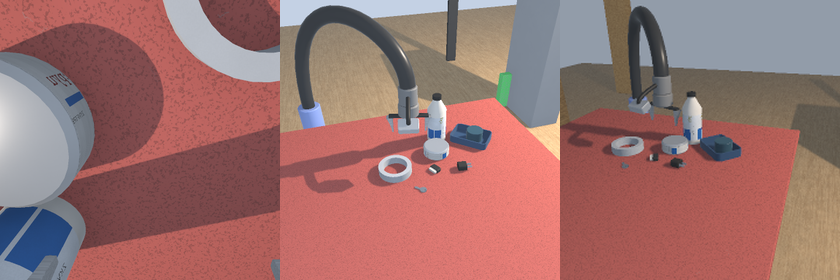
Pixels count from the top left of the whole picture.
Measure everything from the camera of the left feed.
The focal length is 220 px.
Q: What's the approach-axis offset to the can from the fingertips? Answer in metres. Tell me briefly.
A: About 0.026 metres along the axis.
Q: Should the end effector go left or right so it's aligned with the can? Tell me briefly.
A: Going by the photo, left.
